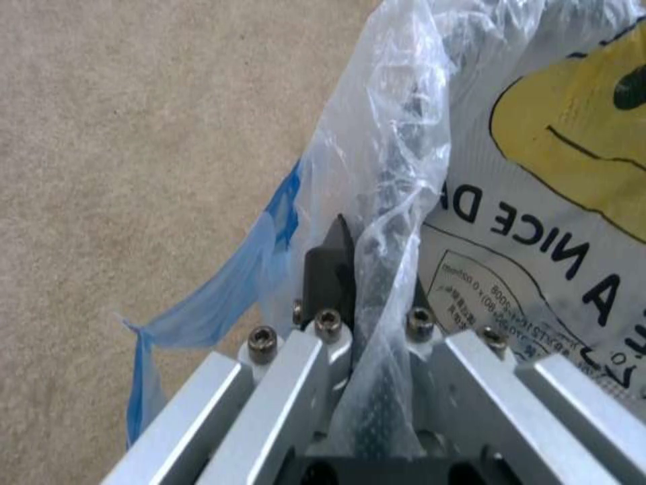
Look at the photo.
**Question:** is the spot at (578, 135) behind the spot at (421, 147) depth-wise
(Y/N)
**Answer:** Y

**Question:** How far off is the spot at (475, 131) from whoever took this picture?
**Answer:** Approx. 17.4 centimeters

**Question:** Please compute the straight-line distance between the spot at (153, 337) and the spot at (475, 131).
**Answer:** Approx. 34.8 centimeters

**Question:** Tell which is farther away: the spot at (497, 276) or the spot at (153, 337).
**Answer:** The spot at (153, 337)

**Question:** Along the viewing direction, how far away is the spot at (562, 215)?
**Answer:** Approx. 18.4 centimeters

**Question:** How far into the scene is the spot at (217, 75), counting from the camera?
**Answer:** Approx. 51.6 centimeters

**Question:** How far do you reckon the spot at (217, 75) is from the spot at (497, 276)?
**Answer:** Approx. 46.3 centimeters

